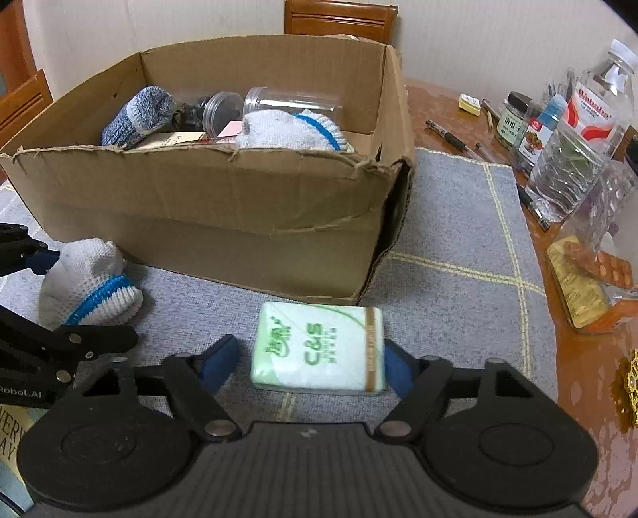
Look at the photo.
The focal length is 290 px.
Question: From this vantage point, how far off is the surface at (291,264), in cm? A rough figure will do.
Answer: The surface at (291,264) sits about 14 cm away.

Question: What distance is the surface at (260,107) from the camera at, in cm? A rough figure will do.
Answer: That's 25 cm.

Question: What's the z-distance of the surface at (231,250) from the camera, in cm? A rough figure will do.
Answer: Roughly 14 cm from the viewpoint.

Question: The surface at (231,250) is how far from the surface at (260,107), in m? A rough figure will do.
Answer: Roughly 0.18 m.

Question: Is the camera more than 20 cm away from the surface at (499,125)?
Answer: yes

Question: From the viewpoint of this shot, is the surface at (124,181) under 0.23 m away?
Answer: yes

